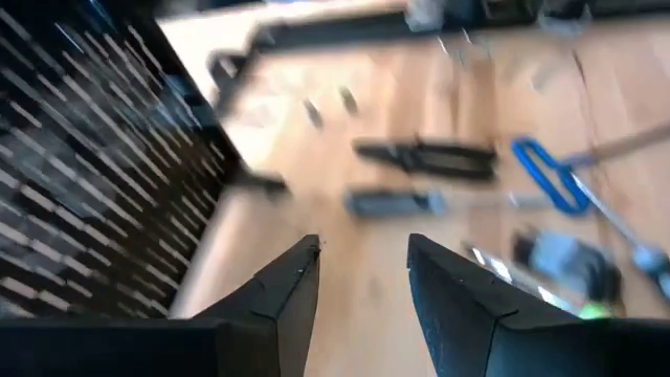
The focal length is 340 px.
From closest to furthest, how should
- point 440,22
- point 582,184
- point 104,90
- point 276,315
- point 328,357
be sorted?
1. point 276,315
2. point 104,90
3. point 328,357
4. point 582,184
5. point 440,22

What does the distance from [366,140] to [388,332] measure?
234mm

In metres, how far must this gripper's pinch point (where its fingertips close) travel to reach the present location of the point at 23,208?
0.23

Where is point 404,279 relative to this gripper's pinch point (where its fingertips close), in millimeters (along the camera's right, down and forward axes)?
(53, 63, 208)

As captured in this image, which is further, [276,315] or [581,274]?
[581,274]

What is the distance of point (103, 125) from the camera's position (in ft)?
0.84

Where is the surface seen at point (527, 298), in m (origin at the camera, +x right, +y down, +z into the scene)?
(0.037, 0.021, 0.065)

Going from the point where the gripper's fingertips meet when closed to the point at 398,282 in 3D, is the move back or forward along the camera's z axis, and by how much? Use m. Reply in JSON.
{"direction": "forward", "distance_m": 0.208}

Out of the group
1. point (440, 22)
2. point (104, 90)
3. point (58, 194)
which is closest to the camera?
point (58, 194)

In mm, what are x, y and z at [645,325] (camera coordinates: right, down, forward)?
(32, 14, 35)

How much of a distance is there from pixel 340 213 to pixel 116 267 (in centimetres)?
21.6

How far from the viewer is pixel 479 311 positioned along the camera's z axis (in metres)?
0.06

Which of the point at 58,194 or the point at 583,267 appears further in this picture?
the point at 583,267

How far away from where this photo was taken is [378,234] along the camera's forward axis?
13.86 inches

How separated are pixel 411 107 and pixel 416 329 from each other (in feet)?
0.93

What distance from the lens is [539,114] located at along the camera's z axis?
15.42 inches

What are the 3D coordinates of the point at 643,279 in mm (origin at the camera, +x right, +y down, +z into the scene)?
(247, 71, 271)

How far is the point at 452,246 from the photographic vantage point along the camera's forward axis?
0.33 m

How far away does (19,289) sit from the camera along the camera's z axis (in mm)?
211

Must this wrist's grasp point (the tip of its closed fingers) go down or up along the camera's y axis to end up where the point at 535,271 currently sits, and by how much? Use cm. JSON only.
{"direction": "down", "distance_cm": 5.0}

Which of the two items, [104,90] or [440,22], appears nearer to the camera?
[104,90]

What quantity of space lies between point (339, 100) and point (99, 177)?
326 mm

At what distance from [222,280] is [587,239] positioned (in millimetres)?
358

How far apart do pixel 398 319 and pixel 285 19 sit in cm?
58.3

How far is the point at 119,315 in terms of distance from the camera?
0.28 metres

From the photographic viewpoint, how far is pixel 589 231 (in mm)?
302

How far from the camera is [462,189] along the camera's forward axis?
14.14 inches
